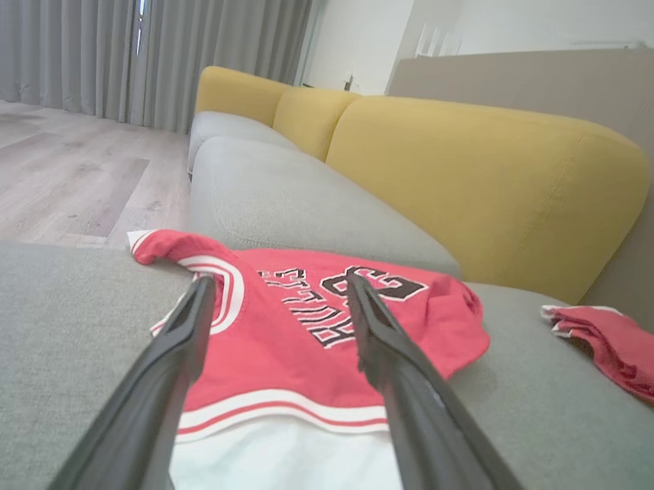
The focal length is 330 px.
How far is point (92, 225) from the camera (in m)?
1.167
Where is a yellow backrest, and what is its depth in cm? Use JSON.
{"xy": [516, 182], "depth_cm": 68.2}
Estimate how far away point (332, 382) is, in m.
0.216
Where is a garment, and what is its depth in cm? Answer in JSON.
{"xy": [634, 358], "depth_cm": 33.6}
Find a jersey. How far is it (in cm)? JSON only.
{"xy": [280, 368], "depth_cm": 22.3}
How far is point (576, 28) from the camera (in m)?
1.092
